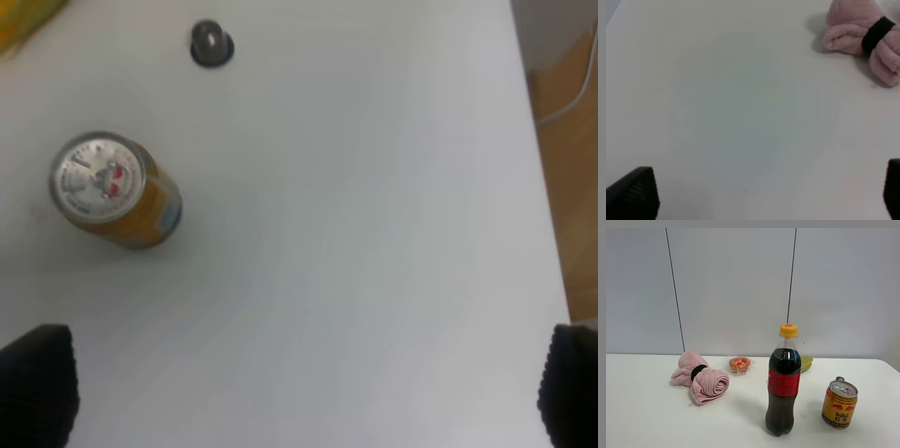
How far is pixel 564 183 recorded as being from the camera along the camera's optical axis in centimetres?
137.9

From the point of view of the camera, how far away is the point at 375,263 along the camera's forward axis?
0.431 metres

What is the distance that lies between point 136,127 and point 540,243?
326 mm

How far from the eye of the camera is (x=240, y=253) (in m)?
0.432

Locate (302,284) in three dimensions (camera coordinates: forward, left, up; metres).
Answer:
(0.426, -0.001, -0.045)

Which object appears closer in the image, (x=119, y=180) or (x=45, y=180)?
(x=119, y=180)

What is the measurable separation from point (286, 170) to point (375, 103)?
92 mm

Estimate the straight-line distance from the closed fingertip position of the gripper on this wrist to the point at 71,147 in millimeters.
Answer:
286

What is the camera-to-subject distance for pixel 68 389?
0.116 meters

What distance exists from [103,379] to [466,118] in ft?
1.118

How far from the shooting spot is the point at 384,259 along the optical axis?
432 millimetres

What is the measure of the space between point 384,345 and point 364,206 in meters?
0.106

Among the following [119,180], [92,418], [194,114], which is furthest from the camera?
[194,114]

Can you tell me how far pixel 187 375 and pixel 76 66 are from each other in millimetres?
265

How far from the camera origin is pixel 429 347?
416mm

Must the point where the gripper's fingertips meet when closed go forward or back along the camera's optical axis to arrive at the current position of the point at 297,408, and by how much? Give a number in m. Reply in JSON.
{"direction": "forward", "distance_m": 0.285}

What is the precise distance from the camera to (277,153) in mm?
452

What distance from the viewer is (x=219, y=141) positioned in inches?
17.89

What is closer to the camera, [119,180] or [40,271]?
[119,180]

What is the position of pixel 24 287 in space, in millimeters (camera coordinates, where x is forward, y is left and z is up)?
(424, 204, -47)

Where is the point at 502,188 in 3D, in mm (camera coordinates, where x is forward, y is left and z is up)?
(446, -157, 28)

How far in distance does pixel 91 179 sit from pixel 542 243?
1.067ft

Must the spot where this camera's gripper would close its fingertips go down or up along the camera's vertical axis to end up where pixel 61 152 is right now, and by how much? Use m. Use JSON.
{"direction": "up", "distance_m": 0.074}

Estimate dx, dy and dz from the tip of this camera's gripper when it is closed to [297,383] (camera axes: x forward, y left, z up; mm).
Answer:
(289, 5, -85)

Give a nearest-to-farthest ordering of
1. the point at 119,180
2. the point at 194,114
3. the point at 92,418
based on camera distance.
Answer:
the point at 119,180 < the point at 92,418 < the point at 194,114

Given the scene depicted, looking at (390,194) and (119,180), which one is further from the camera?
(390,194)

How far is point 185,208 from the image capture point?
44.0 cm
